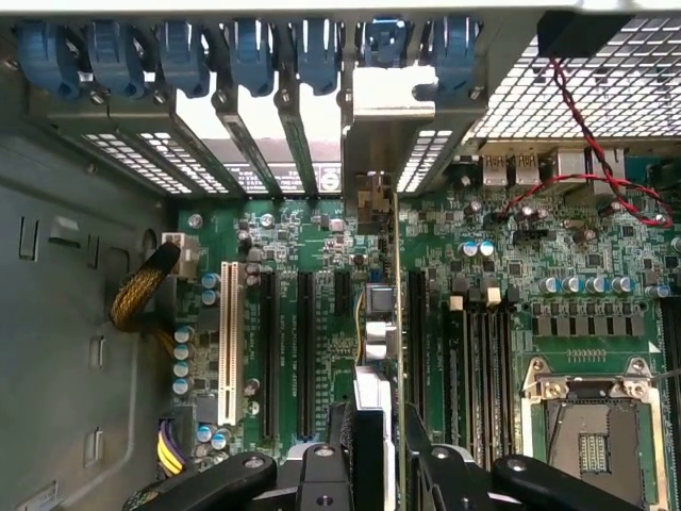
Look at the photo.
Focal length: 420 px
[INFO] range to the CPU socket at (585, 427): 0.227 m
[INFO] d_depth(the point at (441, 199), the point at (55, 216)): 0.092 m
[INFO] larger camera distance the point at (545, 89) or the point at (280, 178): the point at (280, 178)
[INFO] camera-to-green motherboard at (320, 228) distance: 0.243 m
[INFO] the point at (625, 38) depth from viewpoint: 0.130 m
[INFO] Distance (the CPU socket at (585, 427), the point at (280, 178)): 0.212 m
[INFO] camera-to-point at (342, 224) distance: 0.242 m
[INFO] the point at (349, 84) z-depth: 0.134 m
